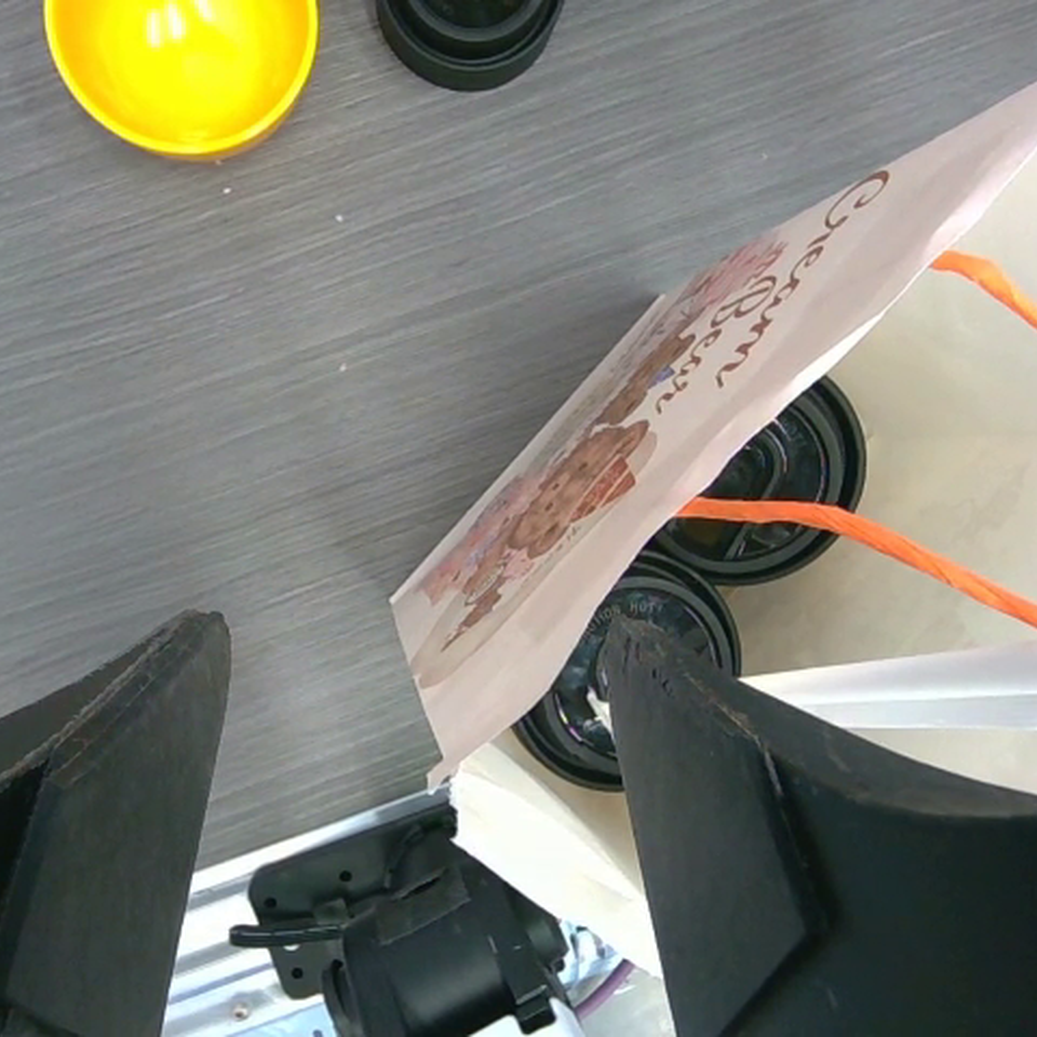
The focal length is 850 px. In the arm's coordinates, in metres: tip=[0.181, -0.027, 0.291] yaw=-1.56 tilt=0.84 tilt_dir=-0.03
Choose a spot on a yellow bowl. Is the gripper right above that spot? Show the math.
Yellow bowl: pixel (184, 76)
Going straight down, the gripper lands at: (390, 537)
Gap right in the picture ~ -0.097 m
Gap up in the picture ~ 0.214 m
Picture right, in the arm's axes = (cos(yaw), sin(yaw)) = (cos(-1.56), sin(-1.56)) = (0.011, -1.000)
Picture up, in the arm's axes = (-sin(yaw), cos(yaw)) = (1.000, 0.011)
Move = gap right * picture right + gap up * picture up = -0.097 * (0.011, -1.000) + 0.214 * (1.000, 0.011) = (0.213, 0.099) m
New position = tip + move = (0.181, -0.027) + (0.213, 0.099) = (0.394, 0.072) m
Length of the move = sqrt(0.213**2 + 0.099**2) = 0.235 m
Lined up (within 0.02 m)? 0.235 >= 0.02, so no
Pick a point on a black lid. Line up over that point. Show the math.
Black lid: pixel (467, 44)
Going straight down, the gripper lands at: (390, 537)
Gap right in the picture ~ 0.033 m
Gap up in the picture ~ 0.226 m
Picture right, in the arm's axes = (cos(yaw), sin(yaw)) = (cos(-1.56), sin(-1.56)) = (0.011, -1.000)
Picture up, in the arm's axes = (-sin(yaw), cos(yaw)) = (1.000, 0.011)
Move = gap right * picture right + gap up * picture up = 0.033 * (0.011, -1.000) + 0.226 * (1.000, 0.011) = (0.226, -0.031) m
New position = tip + move = (0.181, -0.027) + (0.226, -0.031) = (0.407, -0.058) m
Length of the move = sqrt(0.226**2 + (-0.031)**2) = 0.228 m
Lined up to begin with (within 0.02 m)? 0.228 >= 0.02, so no
